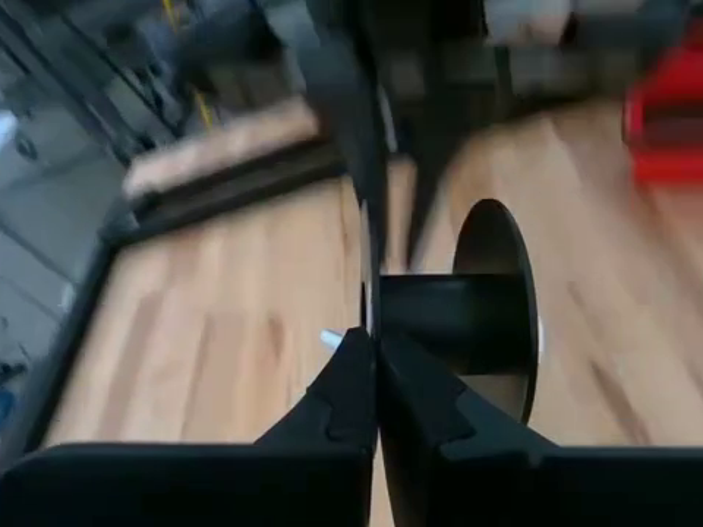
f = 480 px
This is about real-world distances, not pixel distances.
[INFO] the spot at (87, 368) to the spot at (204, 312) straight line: 12.5 cm
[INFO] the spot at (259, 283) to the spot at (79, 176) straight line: 262.5 cm
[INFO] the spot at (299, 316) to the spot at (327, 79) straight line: 23.1 cm
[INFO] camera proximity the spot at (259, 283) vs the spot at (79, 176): The spot at (259, 283)
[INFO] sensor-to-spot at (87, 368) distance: 42.2 cm
